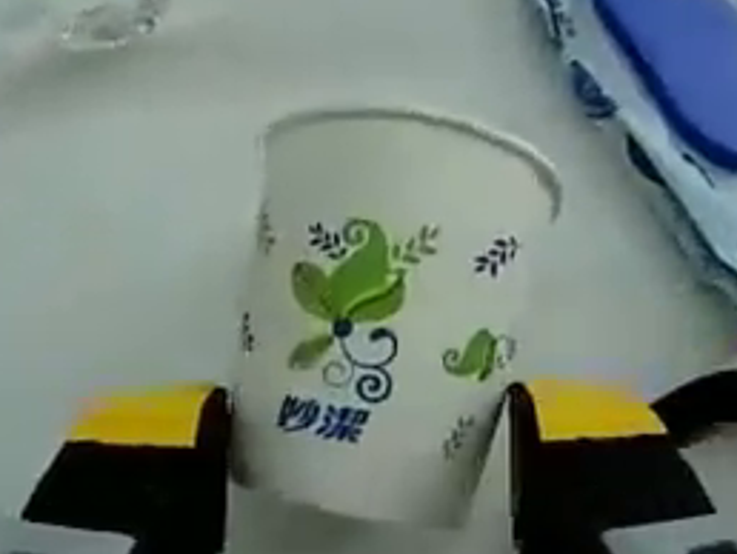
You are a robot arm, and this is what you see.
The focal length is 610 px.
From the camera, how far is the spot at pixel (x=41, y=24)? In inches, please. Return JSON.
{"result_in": 8.1}
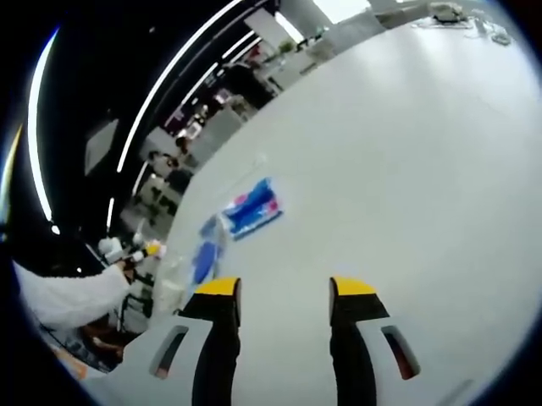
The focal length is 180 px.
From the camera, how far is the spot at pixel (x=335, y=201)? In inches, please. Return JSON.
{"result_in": 9.2}
